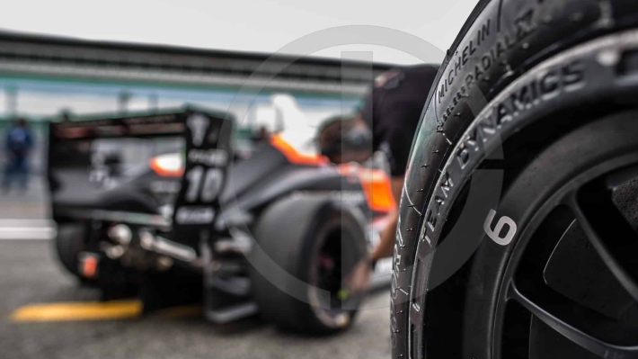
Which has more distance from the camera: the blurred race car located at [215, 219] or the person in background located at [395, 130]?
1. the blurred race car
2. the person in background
1
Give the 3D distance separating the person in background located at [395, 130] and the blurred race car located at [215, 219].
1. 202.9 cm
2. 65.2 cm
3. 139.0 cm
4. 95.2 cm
4
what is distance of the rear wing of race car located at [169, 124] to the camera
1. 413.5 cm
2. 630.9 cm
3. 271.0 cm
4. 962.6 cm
3
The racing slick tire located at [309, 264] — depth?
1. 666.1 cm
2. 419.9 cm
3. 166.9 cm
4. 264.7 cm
4
